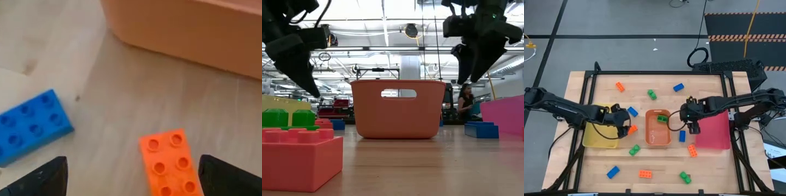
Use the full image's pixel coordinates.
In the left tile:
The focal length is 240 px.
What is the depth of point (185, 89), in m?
0.19
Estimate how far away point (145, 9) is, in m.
0.14
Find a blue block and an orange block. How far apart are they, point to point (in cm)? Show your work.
Blue block: pixel (23, 127), depth ≈ 17.0 cm
Orange block: pixel (172, 180), depth ≈ 15.7 cm
Difference across the image ≈ 10.9 cm
Depth difference = 17.0 - 15.7 = 1.3 cm
Total distance = √(difference across the image² + depth difference²) = √(10.9² + 1.3²) = 11.0 cm
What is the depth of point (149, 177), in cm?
15.9
